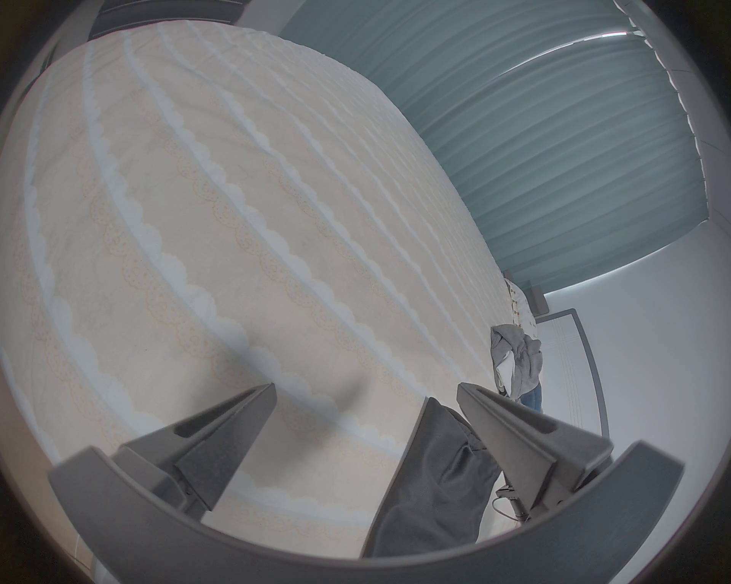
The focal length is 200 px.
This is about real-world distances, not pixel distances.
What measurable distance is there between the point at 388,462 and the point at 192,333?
0.663 feet

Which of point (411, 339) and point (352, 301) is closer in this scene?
point (352, 301)

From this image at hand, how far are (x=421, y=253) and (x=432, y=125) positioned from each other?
136.2 cm

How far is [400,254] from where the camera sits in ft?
0.937

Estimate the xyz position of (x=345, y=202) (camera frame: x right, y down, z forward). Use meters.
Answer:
(-0.024, -0.114, 0.236)

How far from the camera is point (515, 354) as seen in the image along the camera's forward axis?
0.484 metres

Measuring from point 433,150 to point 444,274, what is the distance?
1.304 metres

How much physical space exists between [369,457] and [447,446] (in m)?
0.124

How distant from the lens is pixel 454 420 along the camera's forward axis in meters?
0.224

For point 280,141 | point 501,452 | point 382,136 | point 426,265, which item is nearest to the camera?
point 501,452

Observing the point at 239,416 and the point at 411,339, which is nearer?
the point at 239,416

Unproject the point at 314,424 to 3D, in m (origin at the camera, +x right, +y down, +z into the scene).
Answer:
(-0.037, 0.099, 0.128)

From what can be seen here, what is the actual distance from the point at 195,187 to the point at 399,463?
0.317 m

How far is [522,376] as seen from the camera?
0.426m

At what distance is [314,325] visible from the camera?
158mm

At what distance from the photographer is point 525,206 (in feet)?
3.641

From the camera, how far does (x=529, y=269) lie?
1.402 m

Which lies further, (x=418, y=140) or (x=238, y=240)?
(x=418, y=140)

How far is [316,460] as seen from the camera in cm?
11.8

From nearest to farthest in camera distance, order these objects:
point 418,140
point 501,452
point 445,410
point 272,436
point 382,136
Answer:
point 501,452 → point 272,436 → point 445,410 → point 382,136 → point 418,140

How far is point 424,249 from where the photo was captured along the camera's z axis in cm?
35.1

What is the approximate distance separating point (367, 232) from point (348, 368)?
165mm

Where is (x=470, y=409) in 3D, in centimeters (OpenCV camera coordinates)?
(4.9, 5.4, 7.7)
